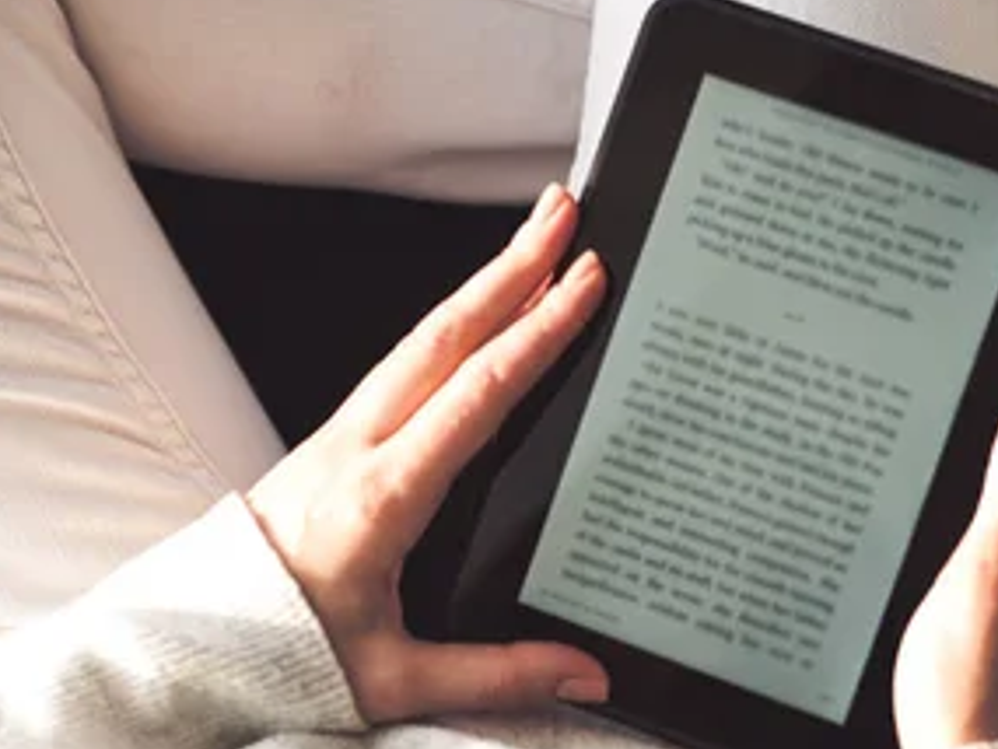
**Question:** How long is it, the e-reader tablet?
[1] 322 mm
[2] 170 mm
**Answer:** [2]

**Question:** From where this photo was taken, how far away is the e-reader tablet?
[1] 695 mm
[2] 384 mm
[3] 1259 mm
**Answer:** [1]

